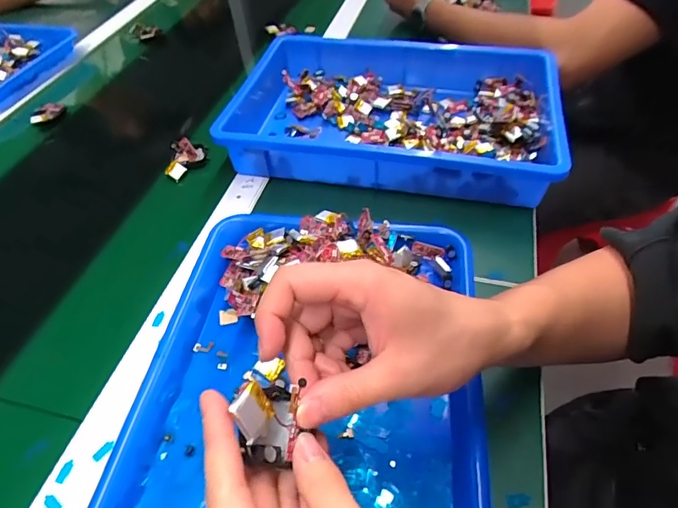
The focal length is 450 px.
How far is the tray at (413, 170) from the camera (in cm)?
56.7
